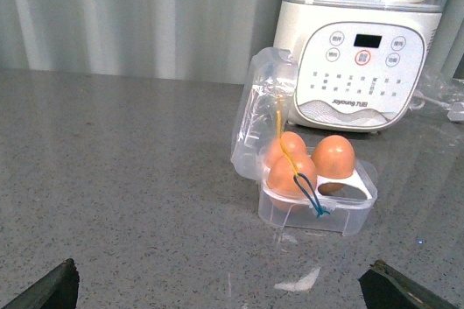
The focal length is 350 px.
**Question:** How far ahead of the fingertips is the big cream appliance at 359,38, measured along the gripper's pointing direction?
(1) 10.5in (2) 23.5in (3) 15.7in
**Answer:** 3

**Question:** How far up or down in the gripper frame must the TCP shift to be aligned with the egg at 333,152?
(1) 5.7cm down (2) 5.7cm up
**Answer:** 1

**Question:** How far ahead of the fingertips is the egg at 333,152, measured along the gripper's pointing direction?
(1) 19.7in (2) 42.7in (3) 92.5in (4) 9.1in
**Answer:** 4

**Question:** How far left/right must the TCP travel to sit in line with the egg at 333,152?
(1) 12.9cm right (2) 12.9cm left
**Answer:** 1

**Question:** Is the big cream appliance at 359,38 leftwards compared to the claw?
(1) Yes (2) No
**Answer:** 2

